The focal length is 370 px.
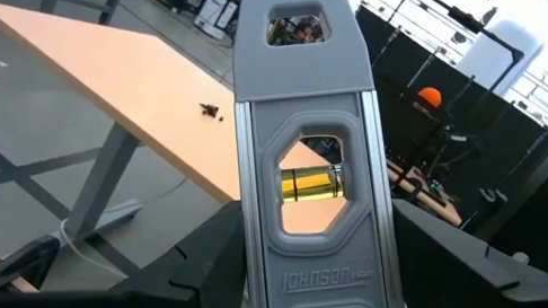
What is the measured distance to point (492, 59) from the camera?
2873 mm

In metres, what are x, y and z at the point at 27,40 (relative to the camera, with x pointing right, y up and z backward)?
(-0.573, 0.265, -0.863)

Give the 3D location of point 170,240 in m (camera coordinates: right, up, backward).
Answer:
(-0.487, -0.411, -1.742)

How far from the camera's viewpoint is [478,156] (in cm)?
294.0

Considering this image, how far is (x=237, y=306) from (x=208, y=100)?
1.168 meters

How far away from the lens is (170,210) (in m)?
1.925

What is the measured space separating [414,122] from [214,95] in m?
1.546

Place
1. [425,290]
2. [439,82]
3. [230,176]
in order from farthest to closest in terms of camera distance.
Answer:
[439,82] > [230,176] > [425,290]

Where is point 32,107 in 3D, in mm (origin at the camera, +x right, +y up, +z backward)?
(-1286, 246, -1972)

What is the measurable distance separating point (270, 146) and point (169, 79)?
116.5 cm

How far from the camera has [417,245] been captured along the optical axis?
81mm

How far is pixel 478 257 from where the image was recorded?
0.225 ft

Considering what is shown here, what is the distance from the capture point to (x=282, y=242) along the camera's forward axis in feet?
0.306

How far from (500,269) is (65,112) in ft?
7.905

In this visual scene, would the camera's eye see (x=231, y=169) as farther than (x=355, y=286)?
Yes

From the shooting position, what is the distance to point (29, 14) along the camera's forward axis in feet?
3.254

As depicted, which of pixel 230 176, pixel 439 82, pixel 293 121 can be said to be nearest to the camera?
pixel 293 121

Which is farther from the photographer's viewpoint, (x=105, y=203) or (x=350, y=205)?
(x=105, y=203)

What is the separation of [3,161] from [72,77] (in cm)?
99.9

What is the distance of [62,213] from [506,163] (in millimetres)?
3090

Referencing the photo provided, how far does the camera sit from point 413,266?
3.26 inches

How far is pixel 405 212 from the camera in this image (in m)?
0.093

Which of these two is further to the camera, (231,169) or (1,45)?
(1,45)
